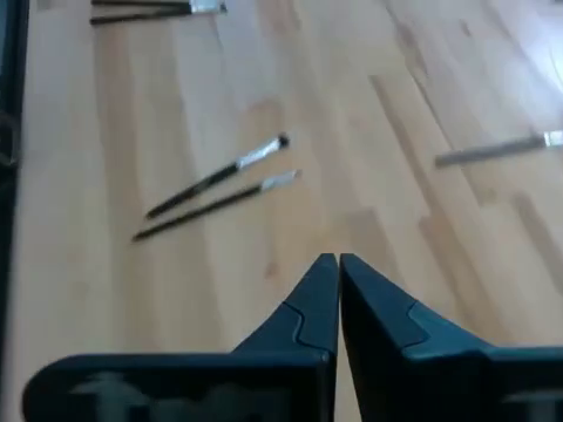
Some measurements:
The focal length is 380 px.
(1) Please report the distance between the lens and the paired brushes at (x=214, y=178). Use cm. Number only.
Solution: 32.1
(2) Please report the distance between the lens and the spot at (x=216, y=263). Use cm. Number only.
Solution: 29.0
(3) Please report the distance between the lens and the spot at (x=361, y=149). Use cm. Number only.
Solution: 33.2
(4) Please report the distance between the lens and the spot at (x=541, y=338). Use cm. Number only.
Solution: 25.9
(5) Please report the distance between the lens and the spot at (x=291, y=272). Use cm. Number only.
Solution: 28.6
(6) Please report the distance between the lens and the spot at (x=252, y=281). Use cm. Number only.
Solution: 28.4
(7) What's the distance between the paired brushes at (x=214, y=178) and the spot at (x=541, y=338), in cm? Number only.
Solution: 27.4
